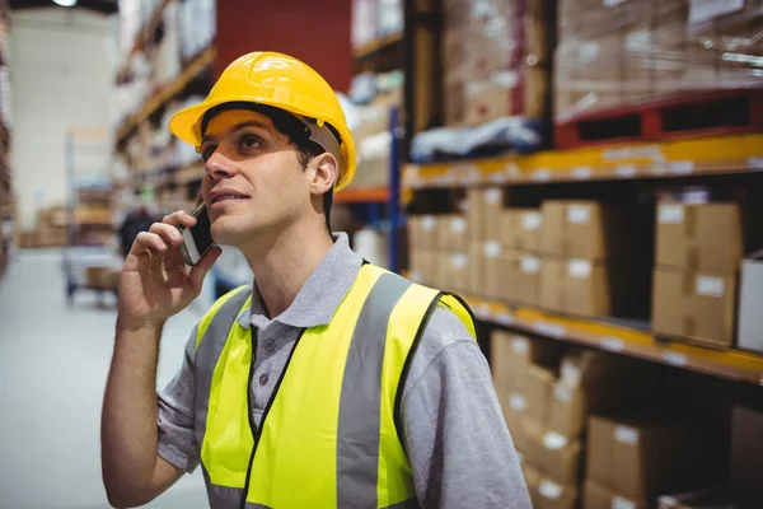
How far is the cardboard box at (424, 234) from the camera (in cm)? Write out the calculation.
Edges: (423, 215), (423, 249)
Actual span ≈ 21.8 cm
Span in the image = 249 - 215 = 34 px
Focal length ≈ 620 px
Depth = focal length · actual span / span in the image = 620 · 21.8 / 34 = 397.5 cm
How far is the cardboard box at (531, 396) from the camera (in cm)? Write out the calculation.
Edges: (540, 366), (524, 417)
Actual span ≈ 27.0 cm
Span in the image = √((540 - 524)² + (417 - 366)²) = 53 px
Depth = focal length · actual span / span in the image = 620 · 27.0 / 53 = 315.8 cm
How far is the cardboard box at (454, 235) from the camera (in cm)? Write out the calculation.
Edges: (453, 214), (453, 251)
Actual span ≈ 22.1 cm
Span in the image = 251 - 214 = 37 px
Depth = focal length · actual span / span in the image = 620 · 22.1 / 37 = 370.3 cm
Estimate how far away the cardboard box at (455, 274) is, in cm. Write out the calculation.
Edges: (453, 252), (453, 291)
Actual span ≈ 22.8 cm
Span in the image = 291 - 252 = 39 px
Depth = focal length · actual span / span in the image = 620 · 22.8 / 39 = 362.5 cm
